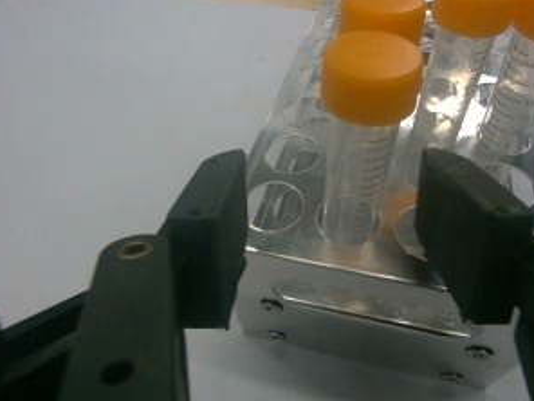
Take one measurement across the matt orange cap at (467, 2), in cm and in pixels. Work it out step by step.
True size ≈ 2.0 cm
Opposite edges: (433, 2), (516, 2)
Size in pixels = 516 − 433 = 83 px
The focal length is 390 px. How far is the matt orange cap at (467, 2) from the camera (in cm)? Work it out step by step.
Distance = focal length × true size / size in pixels = 390 × 2.0 / 83 = 9.4 cm
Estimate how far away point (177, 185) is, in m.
0.22
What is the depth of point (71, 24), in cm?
34.8
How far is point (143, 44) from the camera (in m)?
0.32
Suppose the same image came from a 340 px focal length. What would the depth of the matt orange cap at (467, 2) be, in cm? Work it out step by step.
Distance = focal length × true size / size in pixels = 340 × 2.0 / 83 = 8.2 cm
